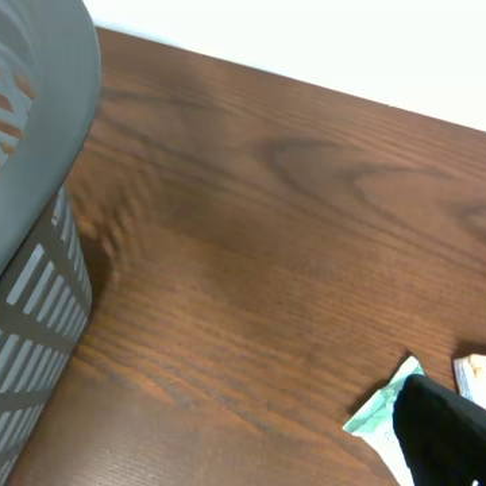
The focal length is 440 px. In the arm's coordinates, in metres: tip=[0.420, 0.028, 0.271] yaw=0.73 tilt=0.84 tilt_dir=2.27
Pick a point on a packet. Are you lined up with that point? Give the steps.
Packet: pixel (367, 425)
Going straight down, the gripper lands at: (170, 414)
Offset right in the image: about 0.161 m
Offset up in the image: about -0.008 m
Image right, in the arm's axes = (cos(yaw), sin(yaw)) = (cos(0.73), sin(0.73)) = (0.745, 0.667)
Image up, in the arm's axes = (-sin(yaw), cos(yaw)) = (-0.667, 0.745)
Move = offset right * image right + offset up * image up = 0.161 * (0.745, 0.667) + (-0.008) * (-0.667, 0.745) = (0.125, 0.101) m
Target = tip + move = (0.420, 0.028) + (0.125, 0.101) = (0.545, 0.129) m
Length of the move = sqrt(0.125^2 + 0.101^2) = 0.161 m
Lined up (within 0.02 m)? 0.161 >= 0.02, so no
